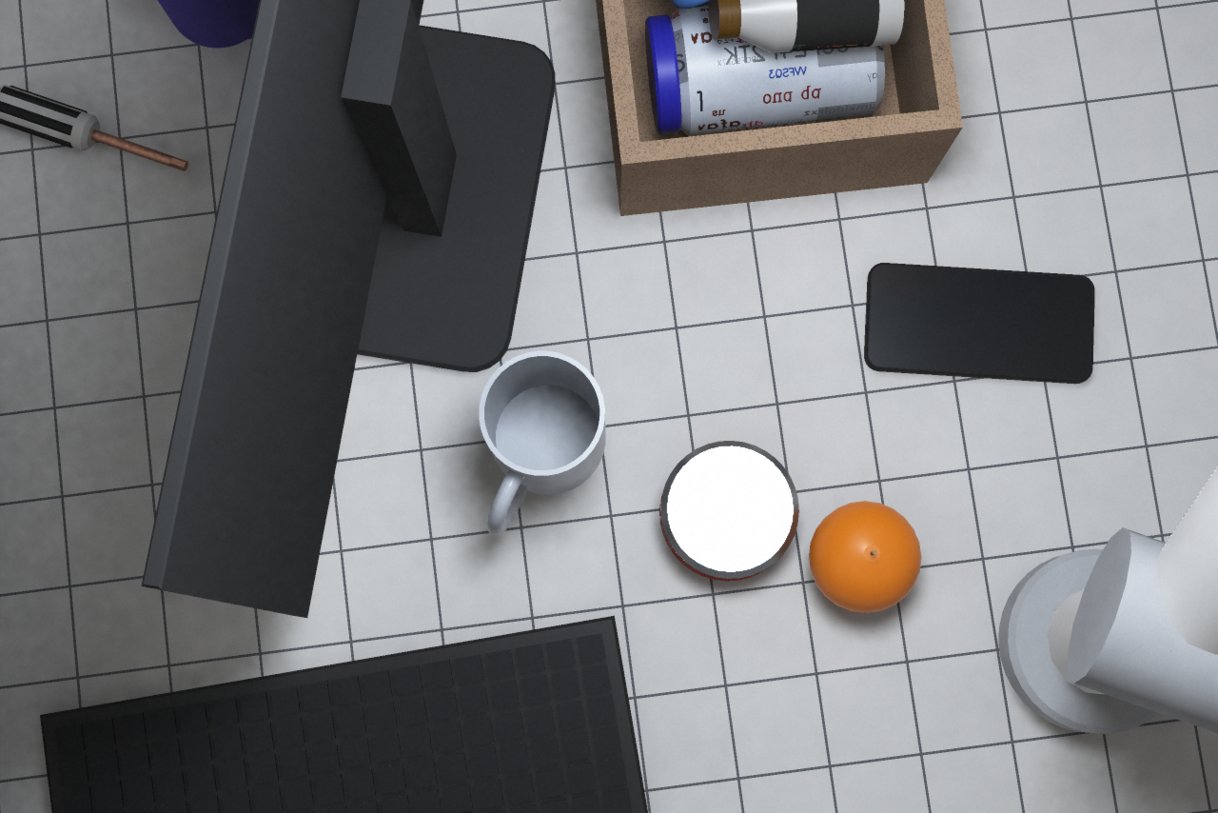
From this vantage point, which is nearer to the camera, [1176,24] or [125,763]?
[125,763]

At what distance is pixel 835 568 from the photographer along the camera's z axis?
1083 mm

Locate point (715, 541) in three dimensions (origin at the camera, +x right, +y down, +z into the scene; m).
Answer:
(0.065, 0.082, 1.107)

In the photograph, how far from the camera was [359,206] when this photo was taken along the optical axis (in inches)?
39.39

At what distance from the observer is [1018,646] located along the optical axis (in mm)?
1097

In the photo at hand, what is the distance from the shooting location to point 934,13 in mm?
1067

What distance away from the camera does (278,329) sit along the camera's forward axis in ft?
2.77

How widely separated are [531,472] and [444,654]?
5.94 inches

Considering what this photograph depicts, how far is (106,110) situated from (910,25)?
20.44 inches

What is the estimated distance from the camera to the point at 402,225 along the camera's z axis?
1.15m

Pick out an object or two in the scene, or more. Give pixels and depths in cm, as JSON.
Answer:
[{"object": "monitor", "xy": [311, 265], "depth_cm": 89.7}, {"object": "keyboard", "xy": [371, 736], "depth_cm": 111.0}]

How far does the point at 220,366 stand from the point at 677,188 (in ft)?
1.45

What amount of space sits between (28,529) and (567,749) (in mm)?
367

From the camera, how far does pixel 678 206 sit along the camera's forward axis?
116.4 centimetres

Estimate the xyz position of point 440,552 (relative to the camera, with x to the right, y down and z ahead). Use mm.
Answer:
(-106, 92, 1141)

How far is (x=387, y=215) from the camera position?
116.3 cm

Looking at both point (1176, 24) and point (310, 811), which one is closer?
point (310, 811)
